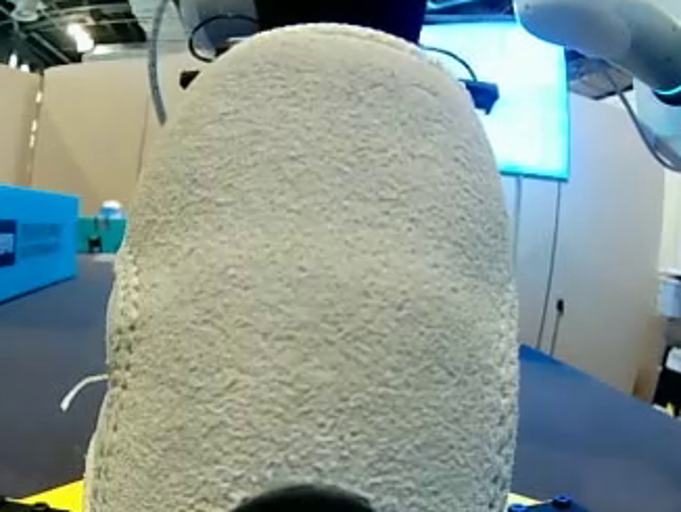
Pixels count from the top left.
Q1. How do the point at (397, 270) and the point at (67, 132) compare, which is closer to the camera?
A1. point at (397, 270)

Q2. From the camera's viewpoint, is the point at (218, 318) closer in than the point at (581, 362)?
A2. Yes.

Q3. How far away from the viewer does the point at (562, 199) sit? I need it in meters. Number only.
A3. 2.31

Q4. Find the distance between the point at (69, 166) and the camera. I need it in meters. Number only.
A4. 2.33

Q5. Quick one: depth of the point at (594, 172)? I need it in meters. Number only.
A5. 2.30

